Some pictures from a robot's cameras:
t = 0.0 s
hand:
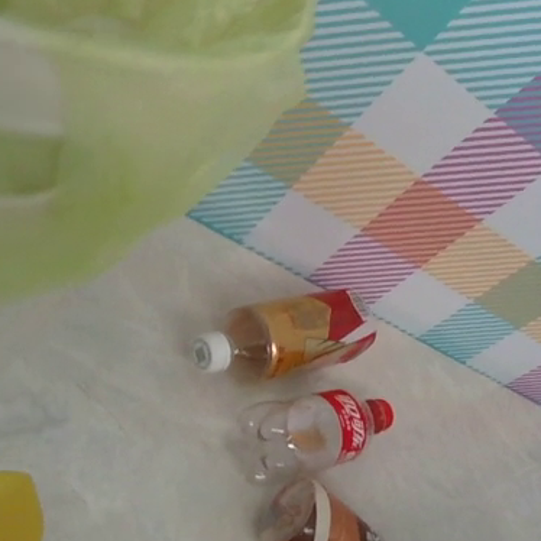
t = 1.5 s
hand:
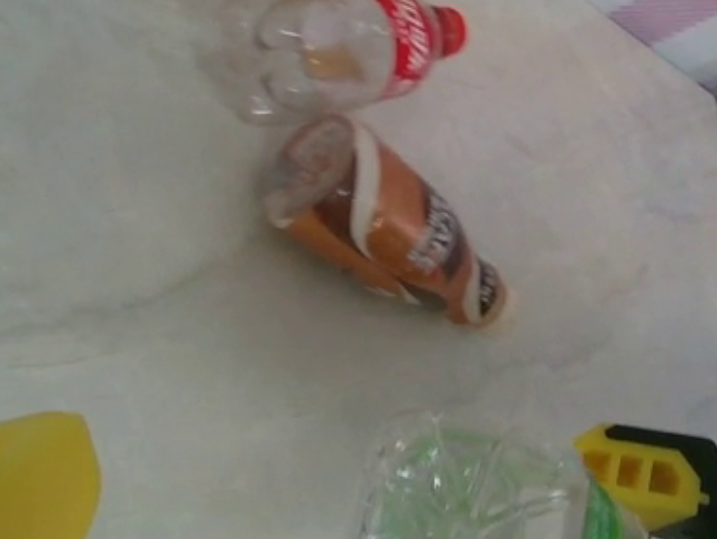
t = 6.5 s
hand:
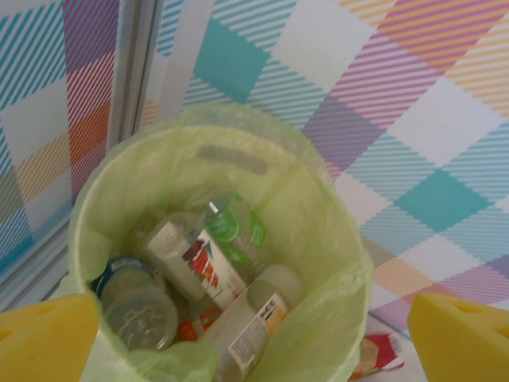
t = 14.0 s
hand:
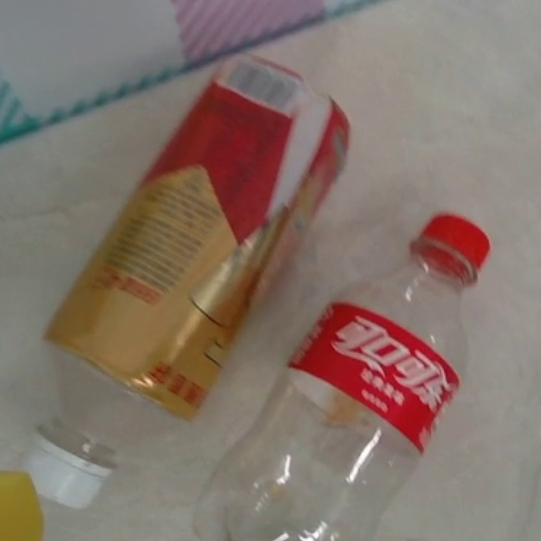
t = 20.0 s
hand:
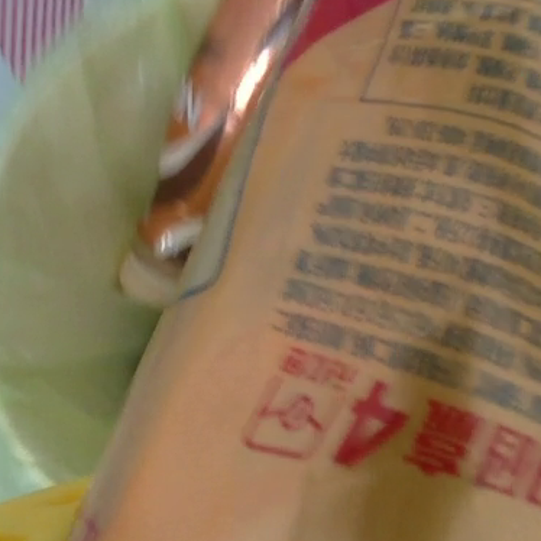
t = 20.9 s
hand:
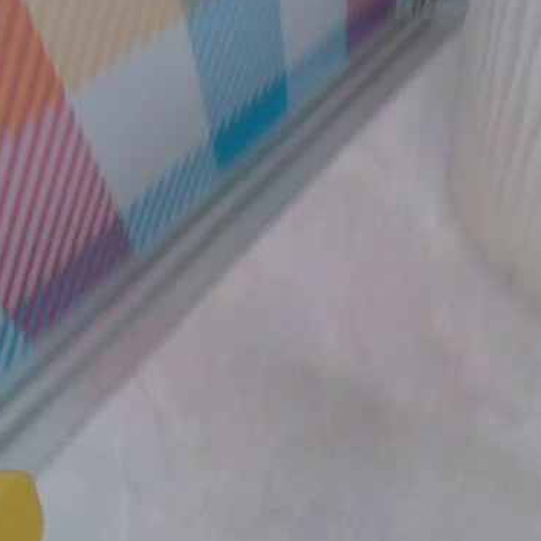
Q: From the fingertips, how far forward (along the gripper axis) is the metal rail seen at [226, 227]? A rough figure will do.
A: 0.25 metres
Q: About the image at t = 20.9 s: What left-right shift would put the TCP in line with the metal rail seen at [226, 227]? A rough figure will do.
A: 0.06 metres to the left
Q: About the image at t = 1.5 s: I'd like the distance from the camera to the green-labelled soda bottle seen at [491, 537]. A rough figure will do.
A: 0.19 metres
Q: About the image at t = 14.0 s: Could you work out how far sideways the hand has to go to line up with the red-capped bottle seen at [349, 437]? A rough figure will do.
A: 0.01 metres to the right
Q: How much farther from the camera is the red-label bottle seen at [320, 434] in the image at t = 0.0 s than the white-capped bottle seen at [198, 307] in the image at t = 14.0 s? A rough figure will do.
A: 0.24 metres
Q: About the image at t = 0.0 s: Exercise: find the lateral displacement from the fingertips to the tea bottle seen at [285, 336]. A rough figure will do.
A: 0.03 metres to the left
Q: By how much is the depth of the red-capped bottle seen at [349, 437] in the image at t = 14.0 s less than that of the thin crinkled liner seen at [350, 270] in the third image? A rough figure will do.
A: 0.11 metres
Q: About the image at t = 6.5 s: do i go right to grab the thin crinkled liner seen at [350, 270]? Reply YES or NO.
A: YES
